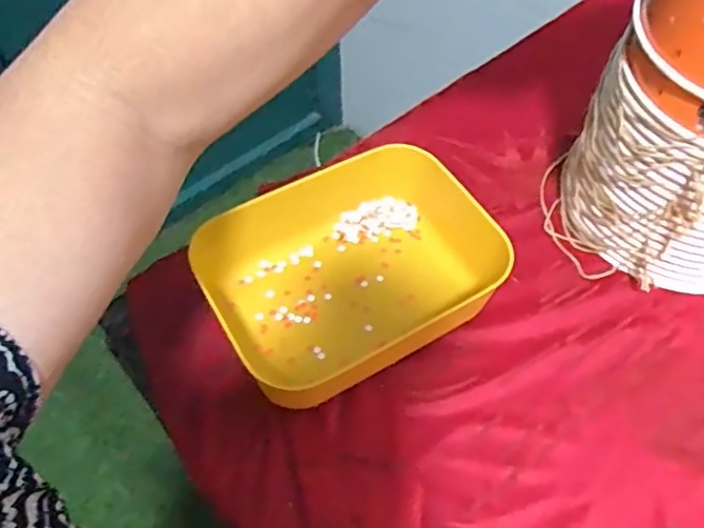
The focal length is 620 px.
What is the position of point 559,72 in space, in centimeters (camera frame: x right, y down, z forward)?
(19.5, -18.0, 58.2)

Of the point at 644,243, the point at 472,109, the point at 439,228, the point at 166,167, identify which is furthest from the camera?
the point at 472,109

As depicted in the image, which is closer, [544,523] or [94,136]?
[94,136]

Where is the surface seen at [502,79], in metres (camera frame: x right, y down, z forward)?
(0.143, -0.175, 0.587)

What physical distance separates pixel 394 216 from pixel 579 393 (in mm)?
188

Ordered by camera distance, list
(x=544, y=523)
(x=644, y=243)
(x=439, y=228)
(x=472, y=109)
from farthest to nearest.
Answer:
(x=472, y=109)
(x=439, y=228)
(x=644, y=243)
(x=544, y=523)

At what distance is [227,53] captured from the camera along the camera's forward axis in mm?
235

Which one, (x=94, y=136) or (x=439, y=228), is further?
(x=439, y=228)

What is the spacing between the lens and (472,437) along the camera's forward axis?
39.7 centimetres

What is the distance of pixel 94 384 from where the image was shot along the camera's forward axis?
52.89 inches

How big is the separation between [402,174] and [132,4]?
28.3 centimetres

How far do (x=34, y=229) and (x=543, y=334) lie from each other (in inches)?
13.31

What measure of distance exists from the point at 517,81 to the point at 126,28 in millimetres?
440

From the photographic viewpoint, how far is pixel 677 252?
421 millimetres

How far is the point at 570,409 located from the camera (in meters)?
0.407

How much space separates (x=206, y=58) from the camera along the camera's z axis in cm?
23.4

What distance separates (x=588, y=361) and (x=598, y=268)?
0.254 feet

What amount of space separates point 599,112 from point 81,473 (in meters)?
1.206

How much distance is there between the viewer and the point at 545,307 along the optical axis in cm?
44.7

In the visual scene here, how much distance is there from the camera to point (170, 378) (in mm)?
426

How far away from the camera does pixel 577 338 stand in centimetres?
43.3

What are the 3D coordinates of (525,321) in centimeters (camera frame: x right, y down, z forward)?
(12.4, 4.1, 44.1)
